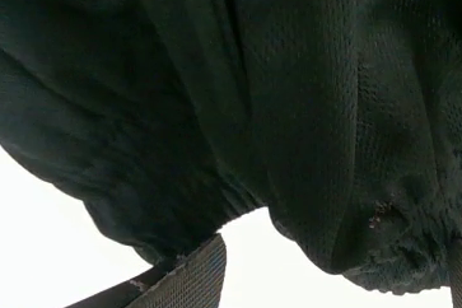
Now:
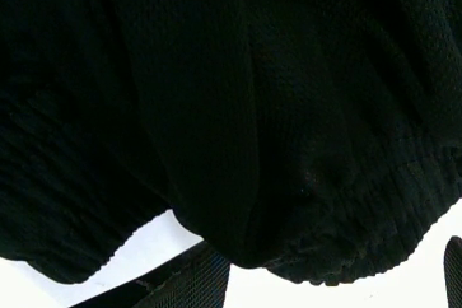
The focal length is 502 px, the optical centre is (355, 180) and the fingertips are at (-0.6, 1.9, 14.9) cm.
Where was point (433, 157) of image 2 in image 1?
out of view
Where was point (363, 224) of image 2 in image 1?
[436, 240]
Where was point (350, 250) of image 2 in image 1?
[421, 263]
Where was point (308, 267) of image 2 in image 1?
[382, 277]
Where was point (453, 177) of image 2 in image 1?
out of view
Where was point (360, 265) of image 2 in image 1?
[429, 278]
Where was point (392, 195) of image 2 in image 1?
out of view
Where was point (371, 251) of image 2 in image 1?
[440, 265]
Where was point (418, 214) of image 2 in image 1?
out of view
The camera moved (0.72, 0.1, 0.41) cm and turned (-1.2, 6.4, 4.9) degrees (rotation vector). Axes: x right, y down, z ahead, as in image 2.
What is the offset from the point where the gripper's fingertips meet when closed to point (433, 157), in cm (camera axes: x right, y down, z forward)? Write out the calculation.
Same point in image 1: out of view, so can't triangulate
Depth by eye: about 13.0 cm
Right of the camera = (x - centre x) * depth / focal length = (433 - 355) * 13.0 / 502 = 2.0 cm
Down from the camera = (y - centre y) * depth / focal length = (157 - 180) * 13.0 / 502 = -0.6 cm
Offset = (right, down, depth) - fingertips = (2.0, -0.6, 13.0) - (-0.6, 1.9, 14.9) = (2.6, -2.5, -1.9) cm
Between the fingers? no
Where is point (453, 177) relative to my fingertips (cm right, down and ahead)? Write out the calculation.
Same point in image 1: out of view, so can't triangulate
Depth by eye: about 13.8 cm
Right of the camera = (x - centre x) * depth / focal length = (453 - 355) * 13.8 / 502 = 2.7 cm
Down from the camera = (y - centre y) * depth / focal length = (177 - 180) * 13.8 / 502 = -0.1 cm
Offset = (right, down, depth) - fingertips = (2.7, -0.1, 13.8) - (-0.6, 1.9, 14.9) = (3.3, -2.0, -1.1) cm
Between the fingers? no
